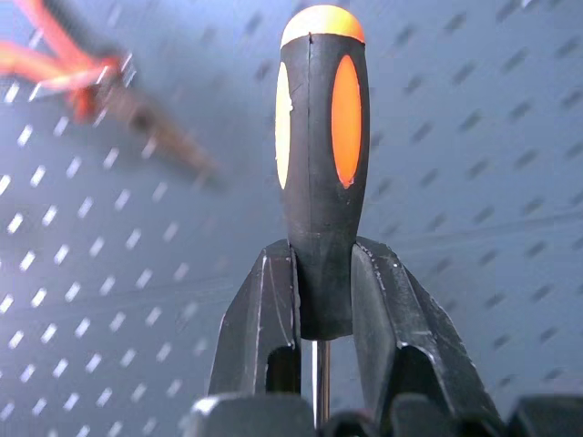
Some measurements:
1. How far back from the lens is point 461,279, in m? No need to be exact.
About 0.21 meters.
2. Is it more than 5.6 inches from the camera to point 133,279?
Yes.
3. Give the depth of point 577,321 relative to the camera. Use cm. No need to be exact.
It's about 21 centimeters away.
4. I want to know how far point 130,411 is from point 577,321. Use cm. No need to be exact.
approx 28 centimeters
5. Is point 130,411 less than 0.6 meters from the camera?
Yes.
